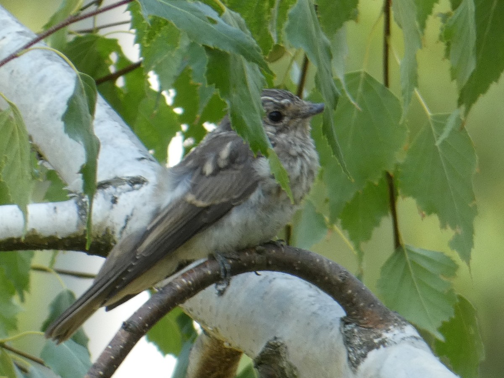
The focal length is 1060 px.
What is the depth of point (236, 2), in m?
0.447
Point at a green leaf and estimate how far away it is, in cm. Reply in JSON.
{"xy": [84, 131], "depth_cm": 38.5}
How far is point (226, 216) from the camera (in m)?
0.540
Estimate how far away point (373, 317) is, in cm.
43.8
